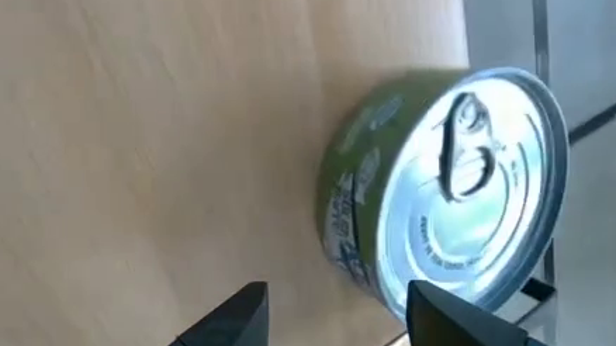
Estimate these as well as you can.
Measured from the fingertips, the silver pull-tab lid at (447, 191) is 52 mm away.
